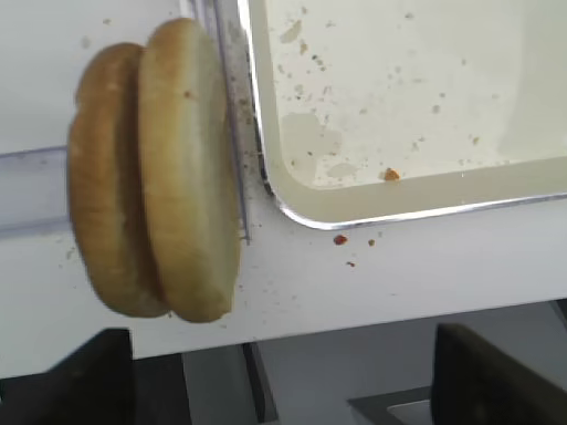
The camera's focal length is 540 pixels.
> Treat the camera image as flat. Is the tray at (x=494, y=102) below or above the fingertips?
above
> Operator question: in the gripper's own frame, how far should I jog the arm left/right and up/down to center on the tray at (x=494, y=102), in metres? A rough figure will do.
right: 0.09 m / up: 0.04 m
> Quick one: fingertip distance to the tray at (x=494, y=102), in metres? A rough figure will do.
0.16 m
